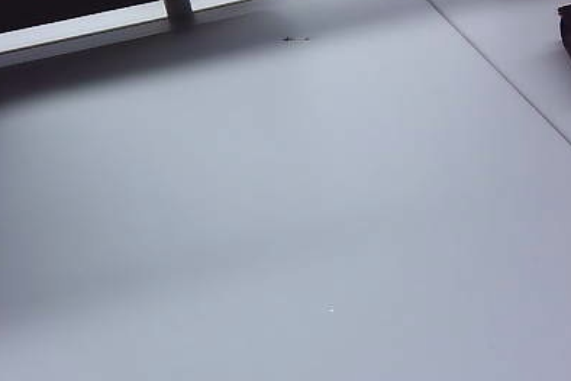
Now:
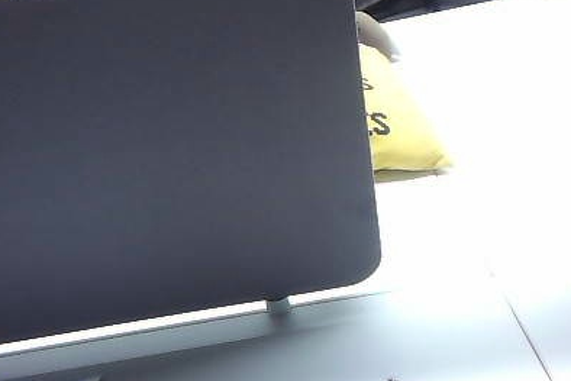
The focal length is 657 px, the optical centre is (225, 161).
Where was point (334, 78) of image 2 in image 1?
out of view
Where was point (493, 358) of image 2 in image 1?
[389, 14]
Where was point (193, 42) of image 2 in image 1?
out of view
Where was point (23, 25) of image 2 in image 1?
out of view
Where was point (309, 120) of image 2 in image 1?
out of view
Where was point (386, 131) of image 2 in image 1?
out of view
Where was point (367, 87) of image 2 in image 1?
out of view
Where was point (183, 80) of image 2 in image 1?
out of view
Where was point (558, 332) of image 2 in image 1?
out of view
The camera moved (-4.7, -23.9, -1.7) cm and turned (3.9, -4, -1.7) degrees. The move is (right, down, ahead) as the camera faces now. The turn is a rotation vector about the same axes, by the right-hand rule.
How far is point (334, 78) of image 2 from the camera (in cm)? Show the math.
Match in image 1: out of view, so can't triangulate
Depth by eye ≈ 51.5 cm
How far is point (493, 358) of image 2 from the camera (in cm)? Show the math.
Match in image 1: (389, 14)
Lens distortion: small
Without the rotation = (389, 14) rotated by (-3.9, 4, 1.7) degrees = (440, 63)
Shift in y = 63 − 358 = -295 px
Pixels from centre = 63 − 161 = -98 px
Depth = (focal length × move down − pixels from centre × move ahead) / shift = (657 × (-23.9) − (-98) × (-1.7)) / (-295) = (-15702.3 − 166.6) / (-295) = -15868.9 / (-295) = 53.8 cm
